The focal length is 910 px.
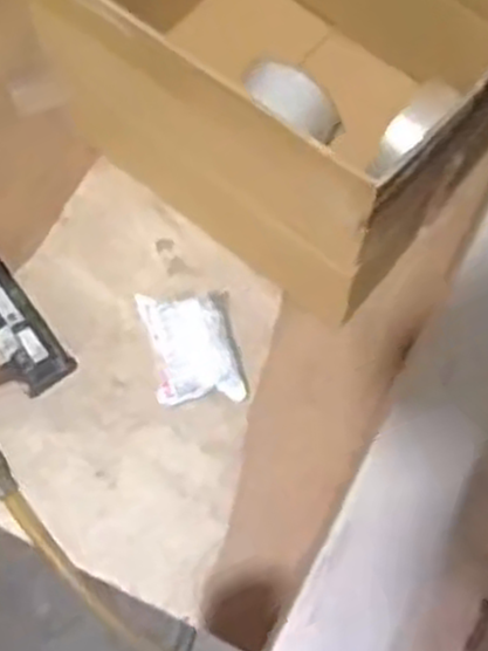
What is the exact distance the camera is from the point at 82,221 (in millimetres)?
806

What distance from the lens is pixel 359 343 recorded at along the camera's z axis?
0.731 metres

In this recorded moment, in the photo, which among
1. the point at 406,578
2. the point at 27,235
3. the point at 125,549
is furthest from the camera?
the point at 27,235

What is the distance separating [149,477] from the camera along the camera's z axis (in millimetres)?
719

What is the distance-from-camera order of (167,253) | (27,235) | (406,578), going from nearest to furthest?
1. (406,578)
2. (167,253)
3. (27,235)

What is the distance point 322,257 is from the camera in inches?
30.59

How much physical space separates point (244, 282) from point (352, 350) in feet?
0.374

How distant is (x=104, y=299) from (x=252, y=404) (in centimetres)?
16.0

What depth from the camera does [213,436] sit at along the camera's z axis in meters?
0.727

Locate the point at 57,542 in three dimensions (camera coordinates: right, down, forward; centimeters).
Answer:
(-14.3, 16.6, 70.1)

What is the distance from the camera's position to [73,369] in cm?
75.9

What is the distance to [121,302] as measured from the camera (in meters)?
0.776

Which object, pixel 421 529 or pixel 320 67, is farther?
pixel 320 67

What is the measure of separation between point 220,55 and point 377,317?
298 mm

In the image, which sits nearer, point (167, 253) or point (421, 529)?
point (421, 529)

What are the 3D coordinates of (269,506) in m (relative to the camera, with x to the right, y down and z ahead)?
(0.020, 0.143, 0.718)

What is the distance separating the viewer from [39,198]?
0.875 m

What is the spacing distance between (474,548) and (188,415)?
243 millimetres

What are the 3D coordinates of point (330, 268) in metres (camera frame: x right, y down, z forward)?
(0.073, -0.048, 0.767)

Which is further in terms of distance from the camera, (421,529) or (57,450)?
(57,450)

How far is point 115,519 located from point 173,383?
11.4cm

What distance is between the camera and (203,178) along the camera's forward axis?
80.2 cm

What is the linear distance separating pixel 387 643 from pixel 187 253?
495mm
